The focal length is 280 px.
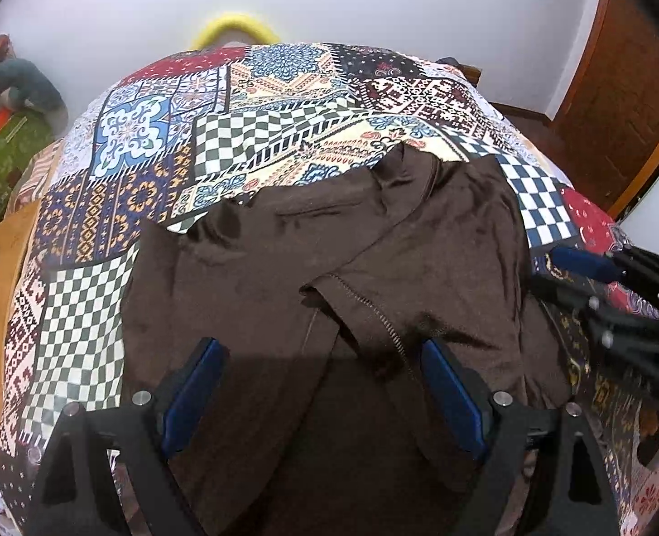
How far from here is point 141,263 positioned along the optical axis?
0.407ft

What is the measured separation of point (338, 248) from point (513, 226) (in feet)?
0.362

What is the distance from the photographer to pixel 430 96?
353 millimetres

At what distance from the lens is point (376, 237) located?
0.499 feet

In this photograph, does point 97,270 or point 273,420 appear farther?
point 97,270

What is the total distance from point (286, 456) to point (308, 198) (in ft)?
0.460

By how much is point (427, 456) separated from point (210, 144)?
1.051ft

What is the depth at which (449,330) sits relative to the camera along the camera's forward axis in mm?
114

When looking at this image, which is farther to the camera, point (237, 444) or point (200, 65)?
point (200, 65)

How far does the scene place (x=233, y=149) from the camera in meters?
0.263

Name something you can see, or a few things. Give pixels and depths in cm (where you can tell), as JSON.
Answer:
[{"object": "dark brown garment", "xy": [321, 255], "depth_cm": 14.6}, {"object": "wooden door", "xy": [625, 88]}, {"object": "patchwork bedspread", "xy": [149, 124], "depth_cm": 28.0}]

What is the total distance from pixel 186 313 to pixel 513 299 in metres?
0.169

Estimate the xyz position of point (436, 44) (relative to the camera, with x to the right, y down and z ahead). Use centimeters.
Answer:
(54.3, -110.5, 97.2)

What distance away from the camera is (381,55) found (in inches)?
14.66

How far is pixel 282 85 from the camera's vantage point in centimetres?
34.5

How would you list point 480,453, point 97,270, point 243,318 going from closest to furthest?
point 480,453, point 243,318, point 97,270

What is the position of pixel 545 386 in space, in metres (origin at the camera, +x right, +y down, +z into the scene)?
(0.113, 0.061, 0.102)

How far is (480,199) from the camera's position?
0.156 metres
